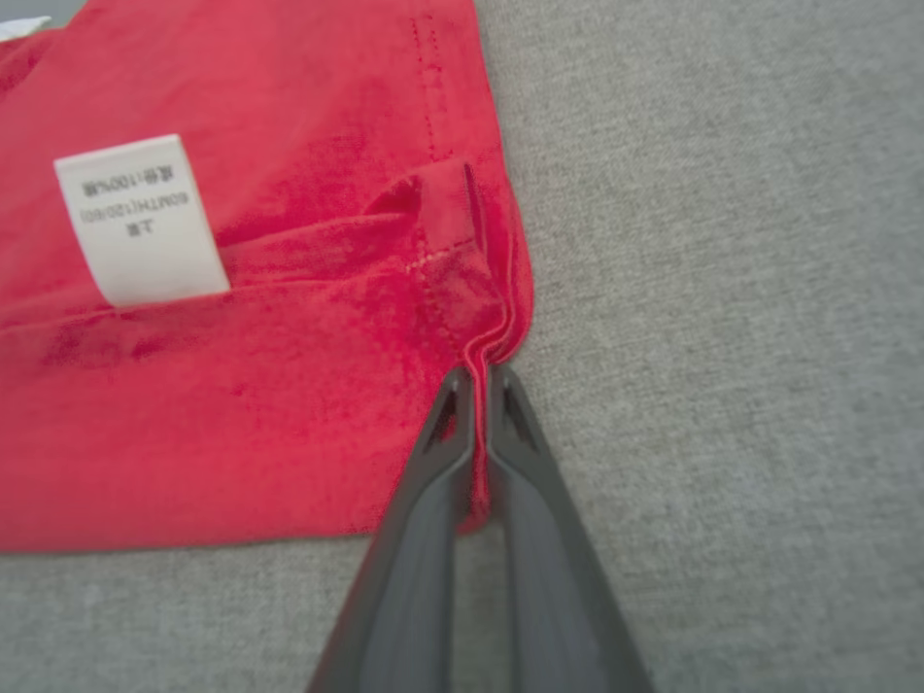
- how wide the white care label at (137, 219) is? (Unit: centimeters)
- About 2.6 centimeters across.
